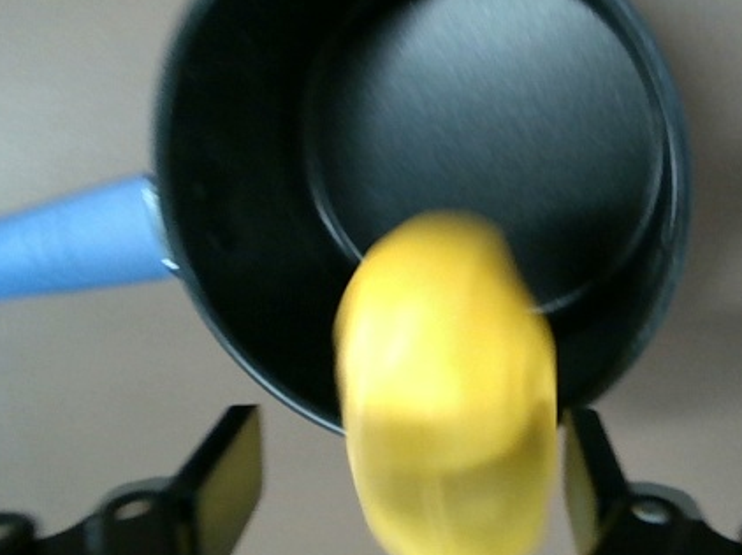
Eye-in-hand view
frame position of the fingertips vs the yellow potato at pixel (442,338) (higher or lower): lower
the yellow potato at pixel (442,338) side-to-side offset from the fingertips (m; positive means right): 0.006
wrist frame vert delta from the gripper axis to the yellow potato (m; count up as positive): 0.025
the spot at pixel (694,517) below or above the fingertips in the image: below
